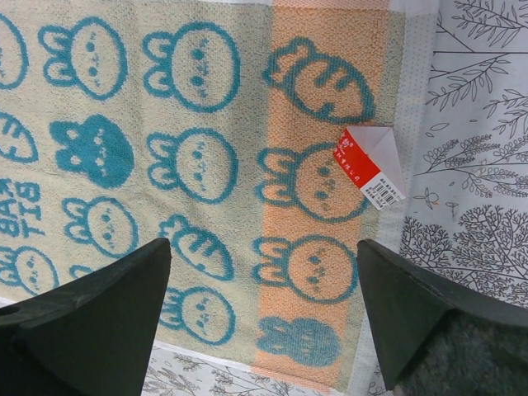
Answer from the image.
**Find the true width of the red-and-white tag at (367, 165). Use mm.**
About 29mm.

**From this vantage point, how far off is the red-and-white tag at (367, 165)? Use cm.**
About 19.1cm.

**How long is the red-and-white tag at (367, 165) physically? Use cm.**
About 4.7cm.

